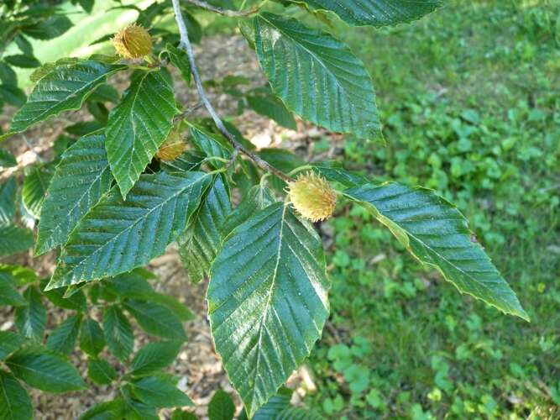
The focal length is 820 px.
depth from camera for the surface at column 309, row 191 Around 12.9 in.
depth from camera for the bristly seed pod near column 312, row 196 Around 12.9 in.
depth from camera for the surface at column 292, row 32 Around 14.6 in.
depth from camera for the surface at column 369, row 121 Around 14.2 in.
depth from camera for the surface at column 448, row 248 Around 12.7 in.
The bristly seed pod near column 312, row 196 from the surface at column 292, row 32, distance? Around 3.4 in.
